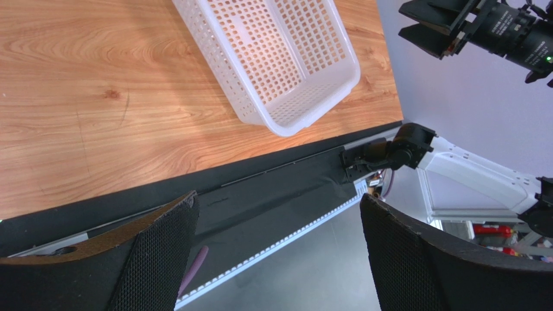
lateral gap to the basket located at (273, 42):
Left 1.5 centimeters
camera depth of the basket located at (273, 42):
51.9 centimeters
